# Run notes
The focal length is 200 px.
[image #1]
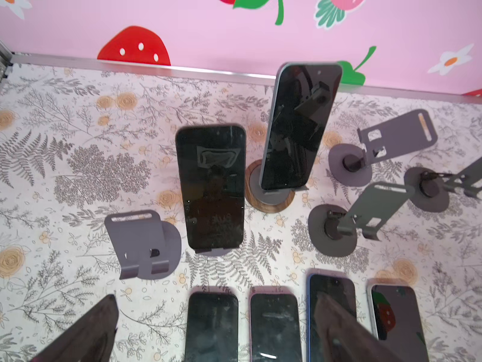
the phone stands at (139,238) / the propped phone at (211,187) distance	10.1 cm
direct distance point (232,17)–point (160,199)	32.4 cm
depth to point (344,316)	8.0 cm
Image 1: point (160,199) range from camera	32.4 cm
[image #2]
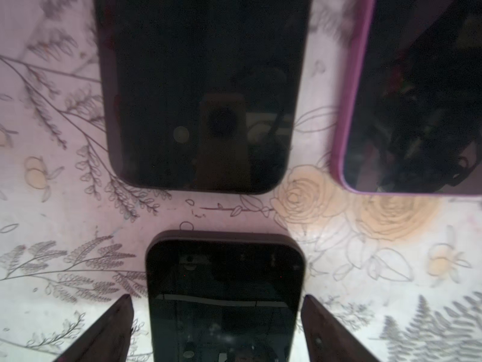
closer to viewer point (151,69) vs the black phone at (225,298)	Point (151,69)
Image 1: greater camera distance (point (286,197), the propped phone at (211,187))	Point (286,197)
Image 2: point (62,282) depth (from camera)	9.2 cm
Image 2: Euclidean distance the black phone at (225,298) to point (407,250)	9.1 cm
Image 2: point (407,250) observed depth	10.7 cm
